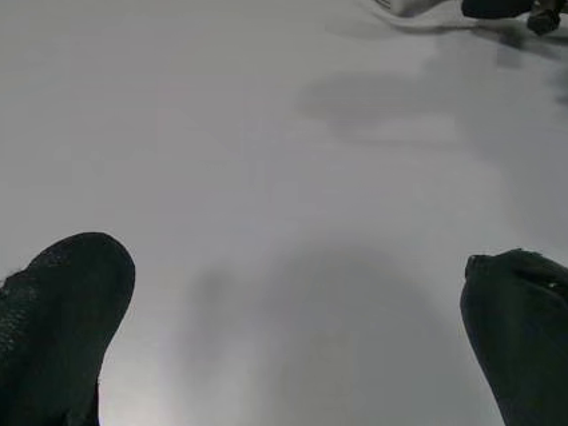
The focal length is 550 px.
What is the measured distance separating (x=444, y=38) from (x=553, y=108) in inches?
3.56

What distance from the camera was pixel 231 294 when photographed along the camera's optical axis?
0.734ft

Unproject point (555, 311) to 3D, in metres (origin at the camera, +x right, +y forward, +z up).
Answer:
(0.037, 0.077, -0.014)

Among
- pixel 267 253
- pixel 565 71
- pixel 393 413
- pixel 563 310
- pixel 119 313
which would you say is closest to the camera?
pixel 563 310

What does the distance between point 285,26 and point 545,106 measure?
0.589 ft

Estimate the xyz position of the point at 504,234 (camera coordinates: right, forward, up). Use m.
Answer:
(0.091, 0.233, -0.009)

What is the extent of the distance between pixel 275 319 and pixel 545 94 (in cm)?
19.8

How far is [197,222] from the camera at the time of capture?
25.6 centimetres

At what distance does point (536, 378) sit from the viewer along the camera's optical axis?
0.267 ft

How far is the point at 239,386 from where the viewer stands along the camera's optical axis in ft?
0.637

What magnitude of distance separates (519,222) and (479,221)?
0.63 inches

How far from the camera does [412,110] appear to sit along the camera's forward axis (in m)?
0.302

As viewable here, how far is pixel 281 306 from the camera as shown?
0.217 meters

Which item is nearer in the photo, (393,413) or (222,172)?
(393,413)

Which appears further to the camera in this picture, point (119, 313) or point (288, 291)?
point (288, 291)

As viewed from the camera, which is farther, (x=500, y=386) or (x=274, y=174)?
(x=274, y=174)

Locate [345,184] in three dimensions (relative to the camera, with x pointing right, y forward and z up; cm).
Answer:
(2.9, 26.4, 1.3)

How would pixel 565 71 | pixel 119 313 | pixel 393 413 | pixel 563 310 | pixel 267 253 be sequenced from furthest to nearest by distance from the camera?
pixel 565 71, pixel 267 253, pixel 393 413, pixel 119 313, pixel 563 310

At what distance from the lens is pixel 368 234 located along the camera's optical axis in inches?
9.46

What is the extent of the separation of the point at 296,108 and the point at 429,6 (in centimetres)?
11.8

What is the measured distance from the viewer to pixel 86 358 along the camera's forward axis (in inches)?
3.06

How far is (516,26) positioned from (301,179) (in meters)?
0.188

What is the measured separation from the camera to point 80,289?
78mm
